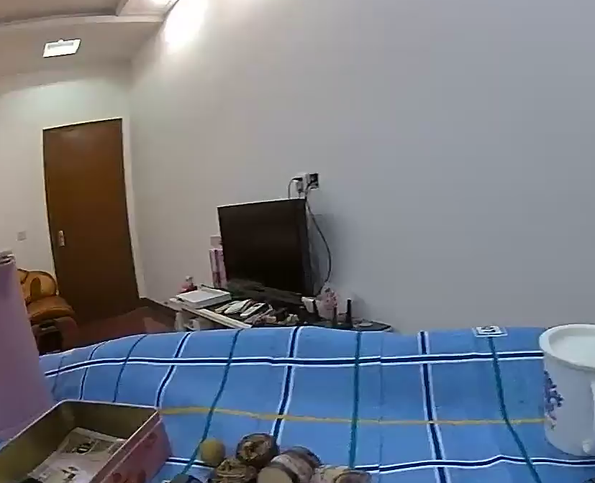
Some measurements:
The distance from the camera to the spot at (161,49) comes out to 3.57 m.
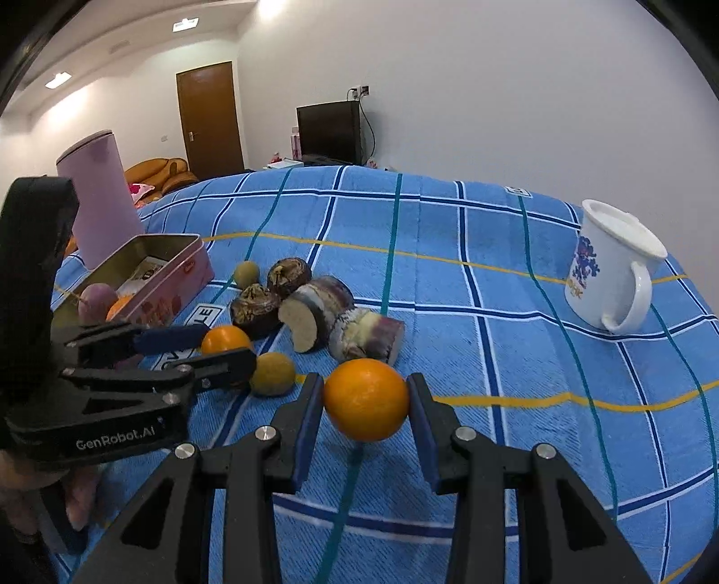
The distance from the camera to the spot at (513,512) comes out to 0.09 m.
